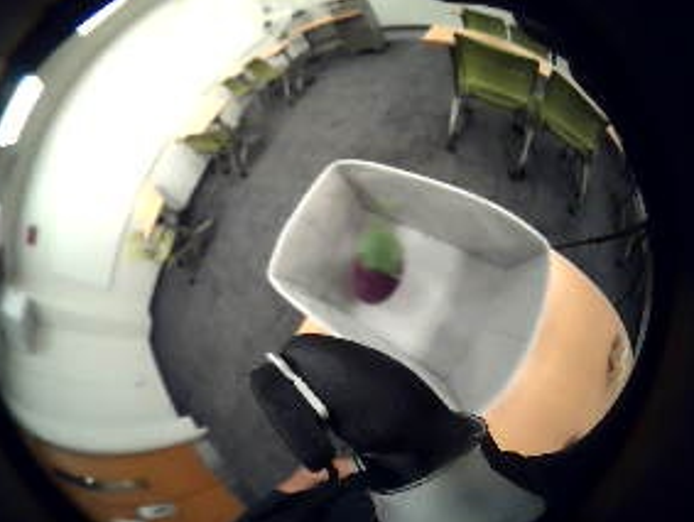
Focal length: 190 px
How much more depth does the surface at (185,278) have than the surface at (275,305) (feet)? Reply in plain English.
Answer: Roughly 1.2 ft farther from the camera.
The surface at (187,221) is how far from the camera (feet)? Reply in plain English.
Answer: The surface at (187,221) sits about 6.2 ft away.
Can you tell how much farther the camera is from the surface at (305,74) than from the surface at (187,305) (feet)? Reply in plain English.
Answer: Estimated 1.2 ft.
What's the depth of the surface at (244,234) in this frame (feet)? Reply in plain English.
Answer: Somewhere near 5.0 ft.
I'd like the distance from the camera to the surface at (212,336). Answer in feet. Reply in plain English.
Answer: Depth: 4.6 ft.
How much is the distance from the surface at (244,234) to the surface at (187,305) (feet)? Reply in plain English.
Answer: 3.6 ft or so.
